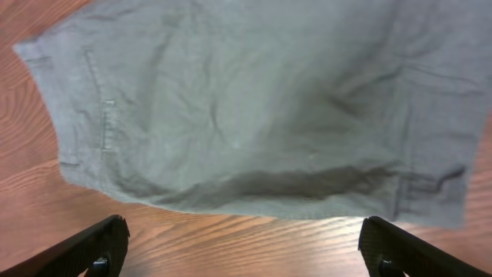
Q1. Estimate the left/right move needed to align the gripper with the pale grey garment at <289, 108>.
A1. Right 47 mm

Q2. What's the approach-axis offset to the pale grey garment at <289, 108> from the fingertips?
A2. About 183 mm

